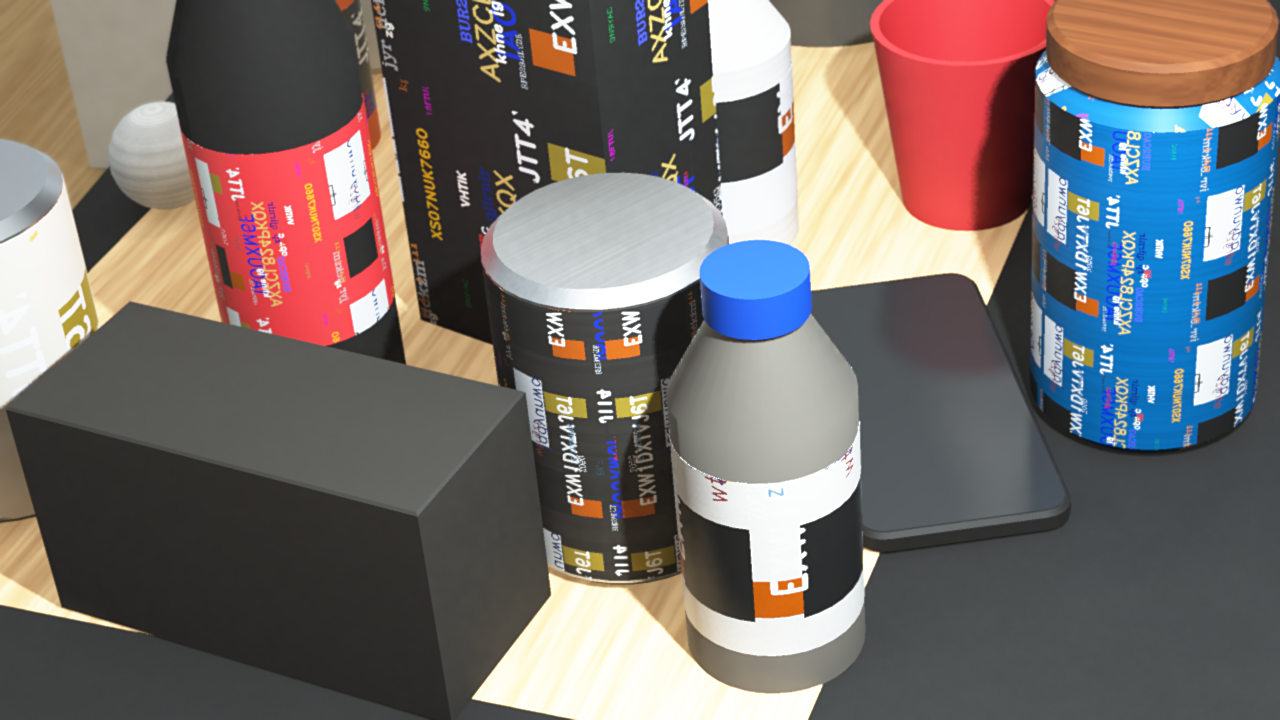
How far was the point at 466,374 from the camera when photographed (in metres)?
0.84

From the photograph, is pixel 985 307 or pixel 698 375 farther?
pixel 985 307

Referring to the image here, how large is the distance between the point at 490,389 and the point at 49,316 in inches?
6.30

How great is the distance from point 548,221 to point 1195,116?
19.4 cm

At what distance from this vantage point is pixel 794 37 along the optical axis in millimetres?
1027

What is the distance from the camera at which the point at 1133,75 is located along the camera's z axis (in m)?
0.70

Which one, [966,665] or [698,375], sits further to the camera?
[966,665]

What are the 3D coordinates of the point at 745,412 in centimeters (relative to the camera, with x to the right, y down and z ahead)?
(2.9, 1.4, 64.3)

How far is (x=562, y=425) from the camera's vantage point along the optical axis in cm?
70.5

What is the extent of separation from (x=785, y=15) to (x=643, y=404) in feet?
1.21

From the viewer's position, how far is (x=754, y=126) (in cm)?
85.5

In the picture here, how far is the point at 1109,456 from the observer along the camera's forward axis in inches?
30.53

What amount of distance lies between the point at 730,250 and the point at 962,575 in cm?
14.6

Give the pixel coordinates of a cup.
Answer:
[961, 105]

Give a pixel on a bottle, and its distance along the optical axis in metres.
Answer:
(767, 479), 0.650 metres

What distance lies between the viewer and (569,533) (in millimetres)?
729

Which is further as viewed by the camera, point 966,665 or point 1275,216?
point 1275,216

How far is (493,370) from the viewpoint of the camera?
2.766 ft

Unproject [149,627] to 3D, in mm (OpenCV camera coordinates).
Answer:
(-152, 83, 736)
